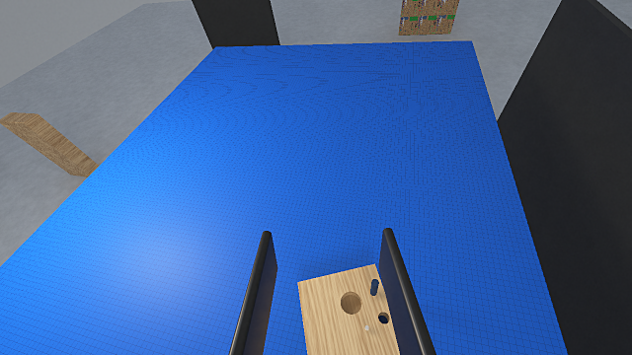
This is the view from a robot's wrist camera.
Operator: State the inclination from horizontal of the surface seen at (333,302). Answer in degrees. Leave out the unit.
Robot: 0
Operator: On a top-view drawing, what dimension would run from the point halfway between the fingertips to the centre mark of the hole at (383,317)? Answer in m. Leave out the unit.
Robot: 0.07
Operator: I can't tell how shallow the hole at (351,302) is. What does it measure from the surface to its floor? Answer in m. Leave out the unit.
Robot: 0.02
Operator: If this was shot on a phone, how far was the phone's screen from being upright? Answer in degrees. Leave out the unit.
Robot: 50
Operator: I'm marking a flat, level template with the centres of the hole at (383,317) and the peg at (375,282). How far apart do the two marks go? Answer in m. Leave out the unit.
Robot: 0.04
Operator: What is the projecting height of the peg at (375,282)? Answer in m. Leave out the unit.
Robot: 0.05
